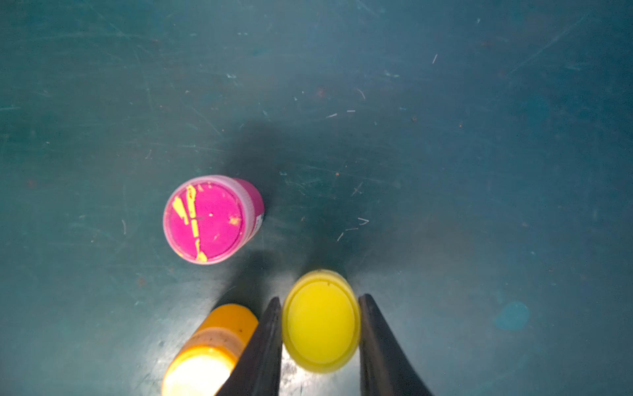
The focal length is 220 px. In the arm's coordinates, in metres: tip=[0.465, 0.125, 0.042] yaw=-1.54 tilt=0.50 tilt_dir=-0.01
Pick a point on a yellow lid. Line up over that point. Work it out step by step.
Yellow lid: at (320, 320)
Spot straight below the gripper: (318, 312)
Error right in the image ≈ 0.001 m
Error up in the image ≈ 0.001 m
Image right, in the arm's axes = (cos(yaw), sin(yaw)) = (cos(-1.54), sin(-1.54)) = (0.031, -1.000)
Image up, in the arm's axes = (-sin(yaw), cos(yaw)) = (1.000, 0.031)
Move = error right × image right + error up × image up = 0.001 × (0.031, -1.000) + 0.001 × (1.000, 0.031) = (0.001, -0.001) m
New position = tip + move = (0.465, 0.125) + (0.001, -0.001) = (0.466, 0.124) m
Distance to move = √(0.001² + (-0.001)²) = 0.001 m
Already lined up (within 0.02 m)? 0.001 < 0.02, so yes
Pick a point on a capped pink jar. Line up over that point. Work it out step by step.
Capped pink jar: at (208, 219)
Spot straight below the gripper: (318, 312)
Error right in the image ≈ -0.045 m
Error up in the image ≈ 0.037 m
Image right, in the arm's axes = (cos(yaw), sin(yaw)) = (cos(-1.54), sin(-1.54)) = (0.031, -1.000)
Image up, in the arm's axes = (-sin(yaw), cos(yaw)) = (1.000, 0.031)
Move = error right × image right + error up × image up = -0.045 × (0.031, -1.000) + 0.037 × (1.000, 0.031) = (0.036, 0.046) m
New position = tip + move = (0.465, 0.125) + (0.036, 0.046) = (0.501, 0.171) m
Distance to move = √(0.036² + 0.046²) = 0.058 m
Already lined up (within 0.02 m)? 0.058 ≥ 0.02, so no
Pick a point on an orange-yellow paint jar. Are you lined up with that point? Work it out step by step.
Orange-yellow paint jar: at (213, 342)
Spot straight below the gripper: (318, 312)
Error right in the image ≈ -0.043 m
Error up in the image ≈ -0.011 m
Image right, in the arm's axes = (cos(yaw), sin(yaw)) = (cos(-1.54), sin(-1.54)) = (0.031, -1.000)
Image up, in the arm's axes = (-sin(yaw), cos(yaw)) = (1.000, 0.031)
Move = error right × image right + error up × image up = -0.043 × (0.031, -1.000) + (-0.011) × (1.000, 0.031) = (-0.012, 0.043) m
New position = tip + move = (0.465, 0.125) + (-0.012, 0.043) = (0.453, 0.168) m
Distance to move = √((-0.012)² + 0.043²) = 0.045 m
Lined up (within 0.02 m)? 0.045 ≥ 0.02, so no
